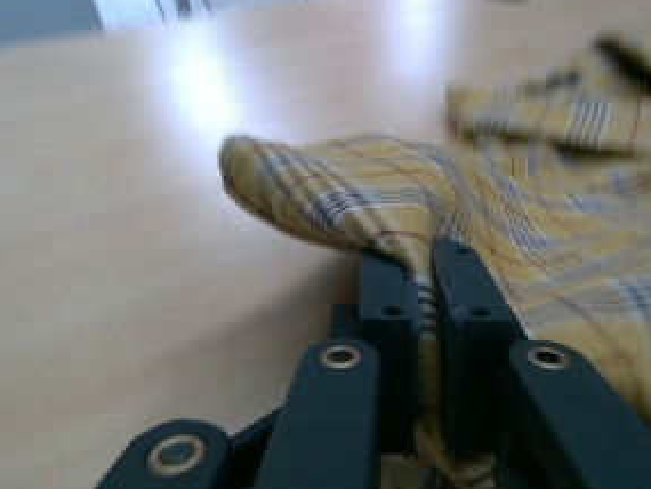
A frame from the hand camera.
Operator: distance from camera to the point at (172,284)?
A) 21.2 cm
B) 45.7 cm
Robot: A
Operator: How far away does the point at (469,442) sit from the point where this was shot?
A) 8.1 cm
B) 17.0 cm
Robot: A
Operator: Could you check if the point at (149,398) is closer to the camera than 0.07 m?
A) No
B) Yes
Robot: A
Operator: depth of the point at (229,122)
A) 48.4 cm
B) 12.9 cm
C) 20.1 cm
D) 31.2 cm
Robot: D
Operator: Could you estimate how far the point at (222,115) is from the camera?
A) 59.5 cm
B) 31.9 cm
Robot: B
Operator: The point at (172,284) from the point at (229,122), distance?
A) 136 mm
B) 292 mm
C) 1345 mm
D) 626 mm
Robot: A
